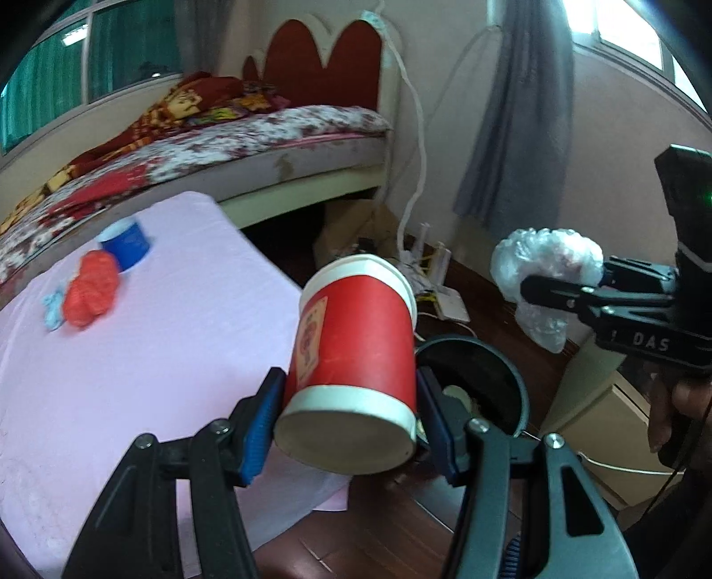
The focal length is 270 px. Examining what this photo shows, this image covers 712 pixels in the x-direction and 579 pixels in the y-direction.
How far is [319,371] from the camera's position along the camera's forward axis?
0.282ft

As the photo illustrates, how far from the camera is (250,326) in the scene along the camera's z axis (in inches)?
8.56

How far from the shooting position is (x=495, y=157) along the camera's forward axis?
53.9 centimetres

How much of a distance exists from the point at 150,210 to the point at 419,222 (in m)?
0.913

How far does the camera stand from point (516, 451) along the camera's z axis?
2.54 inches

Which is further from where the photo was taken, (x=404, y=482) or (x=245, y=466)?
(x=404, y=482)

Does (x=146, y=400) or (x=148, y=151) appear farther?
(x=148, y=151)

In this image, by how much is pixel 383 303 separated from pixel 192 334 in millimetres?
181

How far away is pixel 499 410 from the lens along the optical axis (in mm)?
449

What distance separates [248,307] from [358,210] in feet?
2.849

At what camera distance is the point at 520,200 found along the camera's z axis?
519mm

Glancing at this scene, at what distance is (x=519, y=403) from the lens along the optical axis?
1.278 feet

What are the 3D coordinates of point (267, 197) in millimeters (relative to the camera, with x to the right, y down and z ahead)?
(-229, -296, 700)

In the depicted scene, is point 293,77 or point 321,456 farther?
point 293,77

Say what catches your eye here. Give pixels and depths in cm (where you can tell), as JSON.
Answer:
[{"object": "pink cloth-covered table", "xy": [155, 356], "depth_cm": 18.9}, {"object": "floral cover", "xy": [249, 138], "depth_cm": 57.0}, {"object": "crumpled orange-red plastic bag", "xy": [91, 290]}, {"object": "red scalloped headboard", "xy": [329, 67]}]

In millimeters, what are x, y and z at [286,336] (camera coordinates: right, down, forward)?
(-49, 26, 211)

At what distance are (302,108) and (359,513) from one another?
1.082 metres

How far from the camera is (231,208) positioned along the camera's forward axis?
637 mm
